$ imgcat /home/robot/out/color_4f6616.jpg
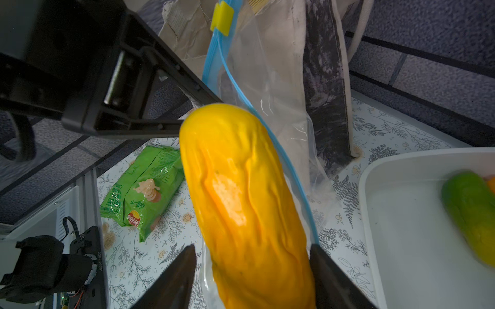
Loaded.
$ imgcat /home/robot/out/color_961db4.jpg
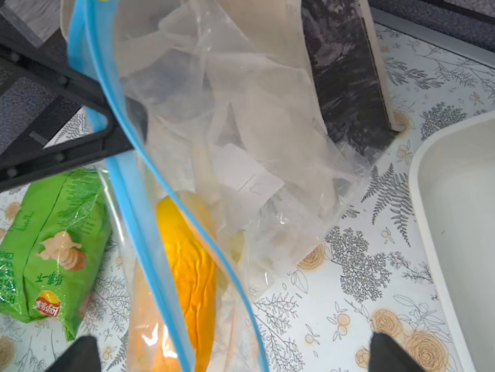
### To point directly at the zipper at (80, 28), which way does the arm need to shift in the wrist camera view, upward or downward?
Up

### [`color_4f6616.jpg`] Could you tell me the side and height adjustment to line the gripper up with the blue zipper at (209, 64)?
Left 1.1 inches, then up 3.4 inches

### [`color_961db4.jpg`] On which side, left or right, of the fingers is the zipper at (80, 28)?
Left

